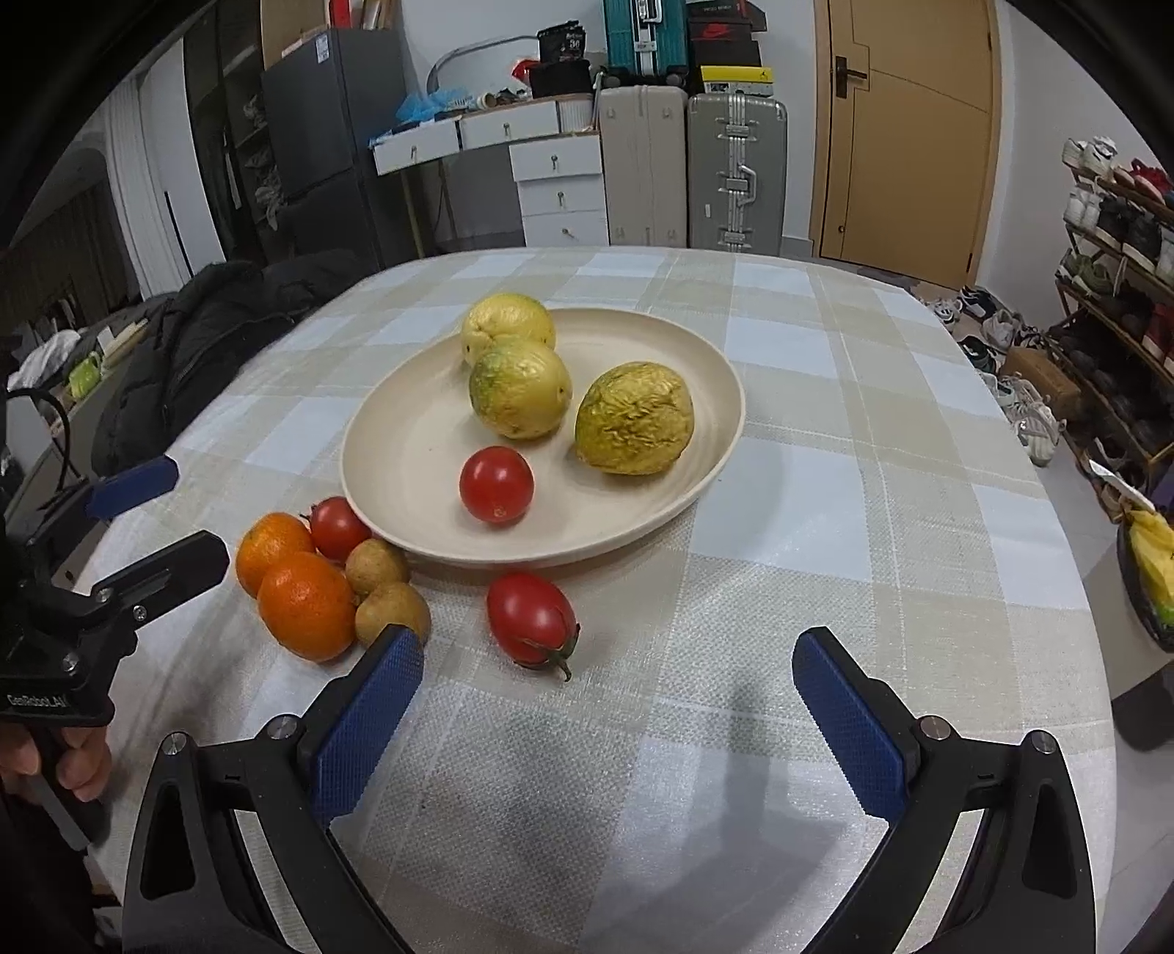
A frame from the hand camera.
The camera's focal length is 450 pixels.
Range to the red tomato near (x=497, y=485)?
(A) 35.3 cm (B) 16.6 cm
B
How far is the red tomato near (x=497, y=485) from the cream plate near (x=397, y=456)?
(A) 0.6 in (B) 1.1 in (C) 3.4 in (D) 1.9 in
C
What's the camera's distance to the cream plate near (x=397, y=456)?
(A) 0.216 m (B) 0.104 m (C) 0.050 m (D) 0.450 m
A
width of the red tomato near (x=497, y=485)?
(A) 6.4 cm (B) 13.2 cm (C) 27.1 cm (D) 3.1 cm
D
